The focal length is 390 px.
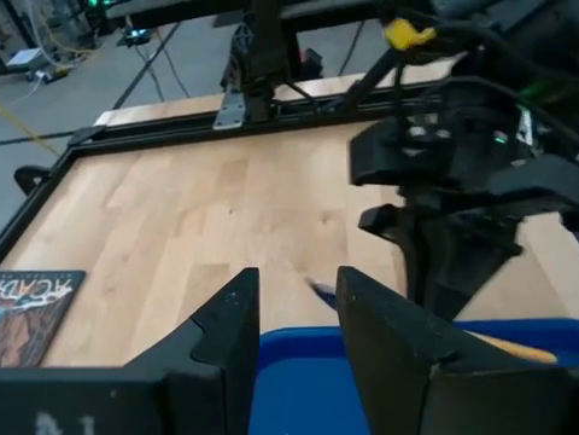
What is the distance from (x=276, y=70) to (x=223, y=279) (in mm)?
345

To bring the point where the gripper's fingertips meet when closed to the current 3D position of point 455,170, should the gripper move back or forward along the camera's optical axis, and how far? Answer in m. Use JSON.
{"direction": "forward", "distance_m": 0.149}

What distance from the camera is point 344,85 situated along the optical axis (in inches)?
29.19

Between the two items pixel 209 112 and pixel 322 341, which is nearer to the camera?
pixel 322 341

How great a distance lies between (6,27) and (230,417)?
17.356 ft

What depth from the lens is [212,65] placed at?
3113mm

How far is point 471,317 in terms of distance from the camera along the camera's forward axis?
37.9 centimetres

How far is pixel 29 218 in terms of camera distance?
1.971 ft

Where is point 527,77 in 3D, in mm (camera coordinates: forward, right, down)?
(243, 142, -83)

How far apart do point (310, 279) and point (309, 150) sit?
0.252 meters

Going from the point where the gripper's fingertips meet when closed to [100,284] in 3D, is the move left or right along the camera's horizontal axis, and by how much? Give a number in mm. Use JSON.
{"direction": "left", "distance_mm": 242}

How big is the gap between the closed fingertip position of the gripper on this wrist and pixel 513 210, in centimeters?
16.7

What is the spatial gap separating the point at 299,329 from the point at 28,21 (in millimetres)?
4968

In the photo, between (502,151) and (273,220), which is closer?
(502,151)

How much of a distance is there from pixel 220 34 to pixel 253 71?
345.9 cm

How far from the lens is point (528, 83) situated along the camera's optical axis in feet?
0.805

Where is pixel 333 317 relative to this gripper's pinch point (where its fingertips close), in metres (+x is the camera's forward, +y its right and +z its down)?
(0.289, 0.041, 0.081)

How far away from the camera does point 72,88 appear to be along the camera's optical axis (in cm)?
341.3

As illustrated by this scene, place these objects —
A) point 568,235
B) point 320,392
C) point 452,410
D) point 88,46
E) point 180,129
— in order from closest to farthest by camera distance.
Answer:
1. point 452,410
2. point 320,392
3. point 568,235
4. point 180,129
5. point 88,46

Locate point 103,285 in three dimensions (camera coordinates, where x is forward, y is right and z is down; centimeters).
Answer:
(47.6, -23.6, 8.6)

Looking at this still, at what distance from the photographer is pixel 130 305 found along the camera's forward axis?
0.448 meters

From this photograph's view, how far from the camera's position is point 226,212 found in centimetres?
54.3

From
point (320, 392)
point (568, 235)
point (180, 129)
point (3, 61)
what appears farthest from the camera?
point (3, 61)

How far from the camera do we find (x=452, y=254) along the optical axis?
0.834ft

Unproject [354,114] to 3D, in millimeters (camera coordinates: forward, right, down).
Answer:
(647, 104, -168)

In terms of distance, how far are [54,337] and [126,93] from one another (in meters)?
2.871

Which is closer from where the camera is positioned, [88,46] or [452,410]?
[452,410]
